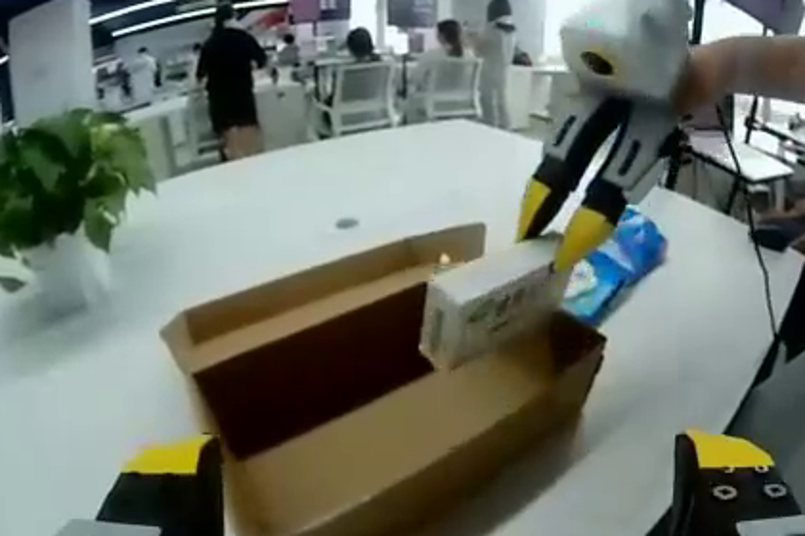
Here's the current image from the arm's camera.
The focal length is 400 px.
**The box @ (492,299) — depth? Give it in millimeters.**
234 millimeters

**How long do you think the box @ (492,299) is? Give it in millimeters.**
96 millimeters

